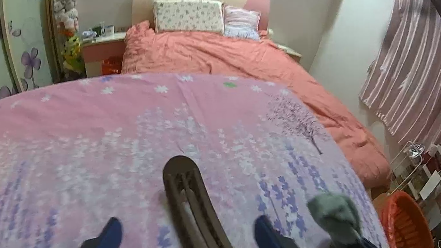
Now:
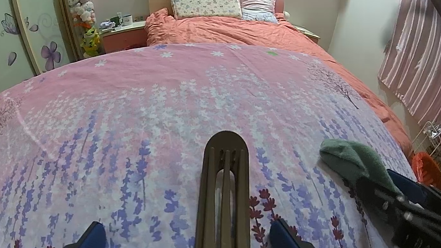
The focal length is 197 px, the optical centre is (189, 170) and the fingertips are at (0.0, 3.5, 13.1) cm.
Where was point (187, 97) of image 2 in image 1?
[105, 155]
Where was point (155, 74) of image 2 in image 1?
[86, 119]
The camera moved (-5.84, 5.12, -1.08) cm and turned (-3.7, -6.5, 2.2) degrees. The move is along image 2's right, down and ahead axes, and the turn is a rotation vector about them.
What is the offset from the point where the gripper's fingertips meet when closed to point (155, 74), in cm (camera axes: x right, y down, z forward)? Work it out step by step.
Same point in image 1: (86, 119)
Lens distortion: too large to triangulate
Depth ~ 22.6 cm
Right of the camera ~ -4.3 cm
Down from the camera ~ -12.1 cm
Offset = (right, down, depth) - fingertips = (-4.3, -12.1, 22.6) - (0.0, 3.5, 13.1) = (-4.3, -15.6, 9.5) cm
Would closing now pinch that exact spot? no
